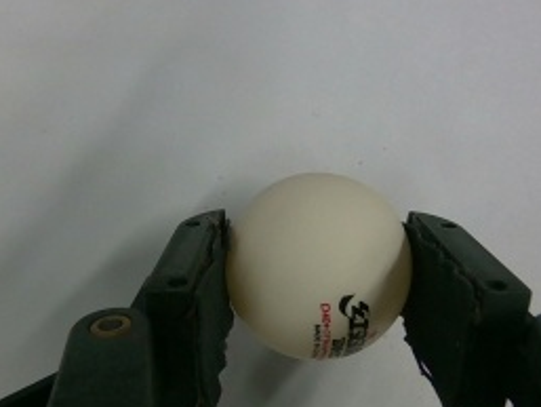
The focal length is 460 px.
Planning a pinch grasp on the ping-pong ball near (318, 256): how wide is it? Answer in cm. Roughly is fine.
3

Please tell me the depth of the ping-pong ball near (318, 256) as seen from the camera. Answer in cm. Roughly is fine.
7

